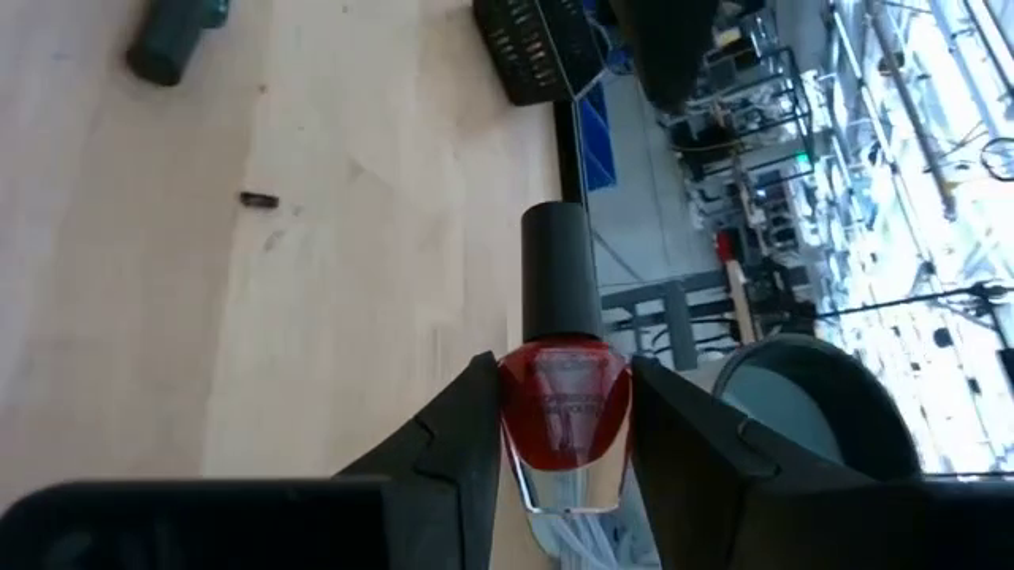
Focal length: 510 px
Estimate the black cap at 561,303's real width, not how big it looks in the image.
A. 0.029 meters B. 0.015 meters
B.
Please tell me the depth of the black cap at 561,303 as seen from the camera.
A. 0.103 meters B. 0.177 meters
A.
